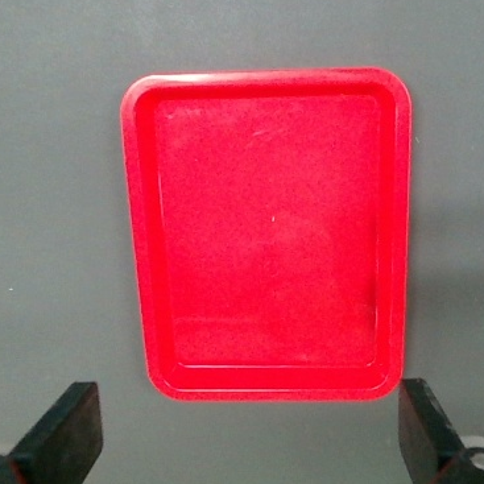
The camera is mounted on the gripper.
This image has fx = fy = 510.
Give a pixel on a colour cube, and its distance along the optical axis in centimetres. This image doesn't seem to have a colour cube in it.
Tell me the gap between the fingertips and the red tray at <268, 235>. Around 35.5 centimeters.
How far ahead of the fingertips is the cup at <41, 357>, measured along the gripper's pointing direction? I don't see the cup anywhere in the frame.
